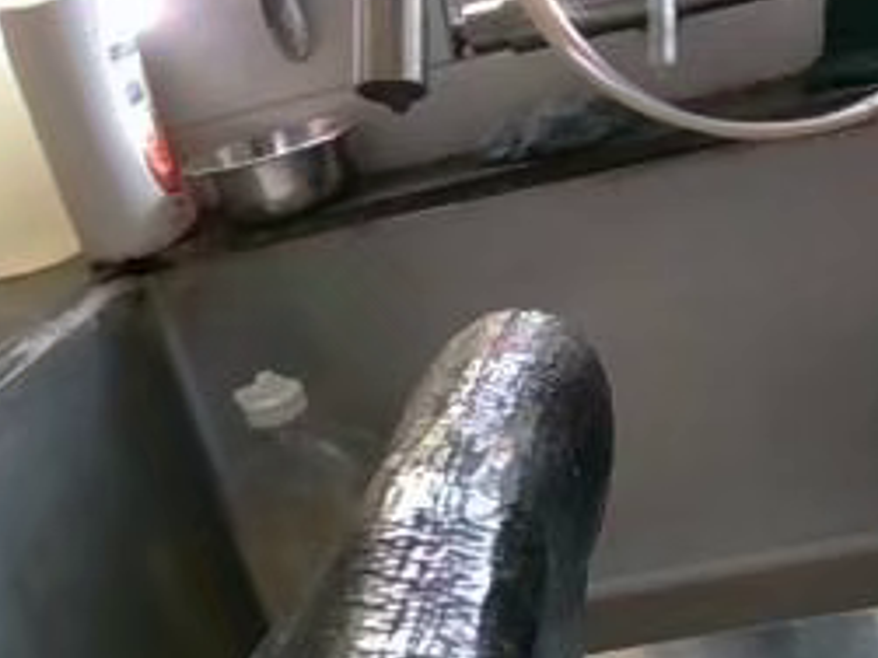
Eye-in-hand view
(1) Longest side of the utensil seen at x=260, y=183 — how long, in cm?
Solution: 7.4 centimetres, roughly.
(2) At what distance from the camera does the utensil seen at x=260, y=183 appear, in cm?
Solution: I'd say 67.0 centimetres.
